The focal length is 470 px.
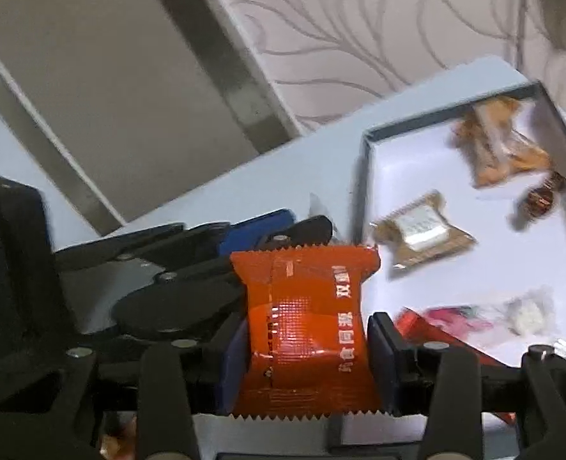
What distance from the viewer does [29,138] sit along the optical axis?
2.256 ft

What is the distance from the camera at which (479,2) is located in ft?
1.922

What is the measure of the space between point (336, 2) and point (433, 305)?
472 mm

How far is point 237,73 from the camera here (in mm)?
619

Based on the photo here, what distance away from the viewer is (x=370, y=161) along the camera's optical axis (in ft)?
1.396

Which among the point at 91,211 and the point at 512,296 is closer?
the point at 512,296

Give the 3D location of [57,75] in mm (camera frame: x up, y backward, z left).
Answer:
(226, -626, 338)

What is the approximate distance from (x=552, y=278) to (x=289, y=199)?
0.295m

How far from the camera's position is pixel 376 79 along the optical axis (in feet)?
2.220

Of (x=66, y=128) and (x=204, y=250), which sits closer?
(x=204, y=250)

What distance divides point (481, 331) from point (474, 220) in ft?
0.358

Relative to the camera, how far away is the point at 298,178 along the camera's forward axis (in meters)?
0.531

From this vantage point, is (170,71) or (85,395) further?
(170,71)

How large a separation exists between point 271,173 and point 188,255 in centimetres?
32.5

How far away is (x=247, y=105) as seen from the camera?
0.650 metres

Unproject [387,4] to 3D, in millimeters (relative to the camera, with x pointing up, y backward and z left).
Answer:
(315, -602, -143)

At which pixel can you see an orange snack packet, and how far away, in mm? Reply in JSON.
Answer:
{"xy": [305, 321], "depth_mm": 135}

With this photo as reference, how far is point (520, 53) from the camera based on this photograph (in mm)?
630
